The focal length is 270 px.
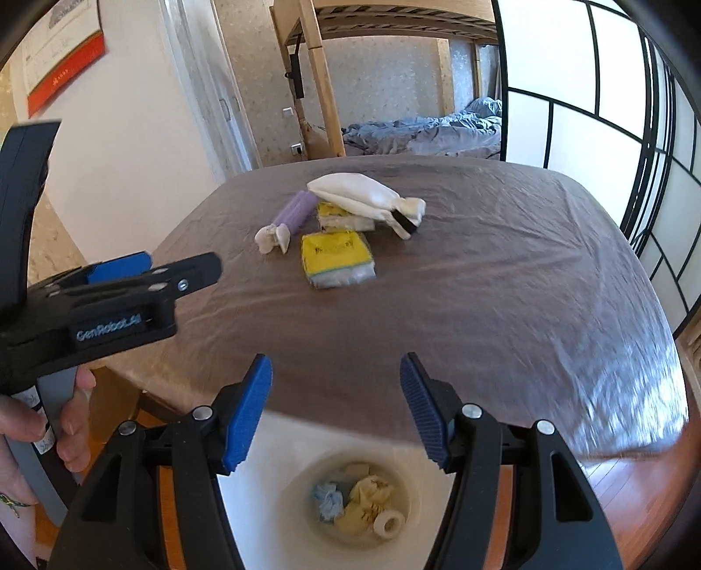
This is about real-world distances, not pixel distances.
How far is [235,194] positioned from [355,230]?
293 millimetres

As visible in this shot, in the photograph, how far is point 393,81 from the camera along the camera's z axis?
2.04 meters

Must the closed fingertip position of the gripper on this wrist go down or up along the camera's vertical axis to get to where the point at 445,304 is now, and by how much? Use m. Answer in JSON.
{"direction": "up", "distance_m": 0.030}

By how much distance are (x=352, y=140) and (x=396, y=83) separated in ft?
3.51

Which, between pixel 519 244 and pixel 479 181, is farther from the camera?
pixel 479 181

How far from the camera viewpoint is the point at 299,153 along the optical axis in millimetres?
2367

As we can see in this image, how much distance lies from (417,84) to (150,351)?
309.9cm

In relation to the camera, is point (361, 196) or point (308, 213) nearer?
point (361, 196)

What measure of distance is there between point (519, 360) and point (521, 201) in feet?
0.76

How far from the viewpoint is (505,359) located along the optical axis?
153 mm

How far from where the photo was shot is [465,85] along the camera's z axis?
6.601ft

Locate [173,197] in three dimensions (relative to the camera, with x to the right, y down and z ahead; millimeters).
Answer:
(-444, -268, 592)

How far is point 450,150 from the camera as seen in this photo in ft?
4.29

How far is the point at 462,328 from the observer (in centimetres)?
17.7

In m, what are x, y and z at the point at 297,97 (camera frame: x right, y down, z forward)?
(-0.329, -1.596, 1.723)

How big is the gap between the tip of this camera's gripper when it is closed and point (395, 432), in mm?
54

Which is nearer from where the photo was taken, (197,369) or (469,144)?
(197,369)

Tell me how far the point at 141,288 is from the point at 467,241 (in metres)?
0.26

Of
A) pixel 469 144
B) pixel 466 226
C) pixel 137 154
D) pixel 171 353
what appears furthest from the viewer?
pixel 469 144

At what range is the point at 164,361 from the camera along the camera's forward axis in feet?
0.68

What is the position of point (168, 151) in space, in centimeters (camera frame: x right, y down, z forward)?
(-42.8, -36.6, 50.5)

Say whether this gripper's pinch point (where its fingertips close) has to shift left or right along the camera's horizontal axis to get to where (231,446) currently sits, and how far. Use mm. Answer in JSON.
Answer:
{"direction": "left", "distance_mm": 33}

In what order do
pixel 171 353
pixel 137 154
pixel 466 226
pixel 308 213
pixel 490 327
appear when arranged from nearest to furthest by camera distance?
pixel 490 327 → pixel 171 353 → pixel 466 226 → pixel 308 213 → pixel 137 154

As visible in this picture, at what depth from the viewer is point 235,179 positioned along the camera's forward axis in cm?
49.1

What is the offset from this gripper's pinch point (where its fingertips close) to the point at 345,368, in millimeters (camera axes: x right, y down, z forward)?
(3, 11, 46)

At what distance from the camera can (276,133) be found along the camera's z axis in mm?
2188

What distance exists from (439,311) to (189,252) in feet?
1.04
